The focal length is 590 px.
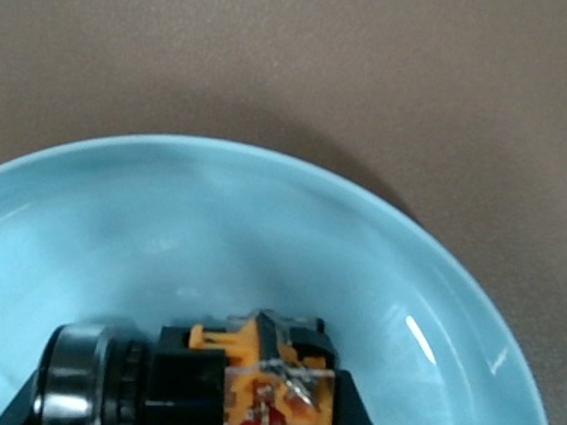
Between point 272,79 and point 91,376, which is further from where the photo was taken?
point 272,79

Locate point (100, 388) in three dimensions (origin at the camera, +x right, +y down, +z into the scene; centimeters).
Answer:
(-3.9, 3.8, 12.3)

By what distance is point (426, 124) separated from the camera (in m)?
0.149

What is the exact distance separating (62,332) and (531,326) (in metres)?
0.119

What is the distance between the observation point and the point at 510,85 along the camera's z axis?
14.8 centimetres

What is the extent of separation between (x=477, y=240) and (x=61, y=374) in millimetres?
106

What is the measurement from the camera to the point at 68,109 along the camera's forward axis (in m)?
0.143

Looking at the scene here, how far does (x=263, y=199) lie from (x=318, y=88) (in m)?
0.031

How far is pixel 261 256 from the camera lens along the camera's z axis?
148 mm

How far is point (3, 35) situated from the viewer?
0.455 ft

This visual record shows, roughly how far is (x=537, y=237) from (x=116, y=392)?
11.0cm

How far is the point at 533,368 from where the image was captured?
0.534 feet

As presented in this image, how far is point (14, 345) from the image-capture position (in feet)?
0.489

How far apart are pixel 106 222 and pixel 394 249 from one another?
0.231ft

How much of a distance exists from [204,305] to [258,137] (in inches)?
1.77

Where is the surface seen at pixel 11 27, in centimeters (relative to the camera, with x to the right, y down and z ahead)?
(-6.8, -4.6, 13.8)

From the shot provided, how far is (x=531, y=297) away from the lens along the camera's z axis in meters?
0.159

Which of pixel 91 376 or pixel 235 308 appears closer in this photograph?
pixel 91 376

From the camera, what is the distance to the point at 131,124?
145 mm

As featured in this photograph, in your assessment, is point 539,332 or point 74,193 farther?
point 539,332

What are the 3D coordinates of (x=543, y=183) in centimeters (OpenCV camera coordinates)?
(6.5, -0.8, 15.3)
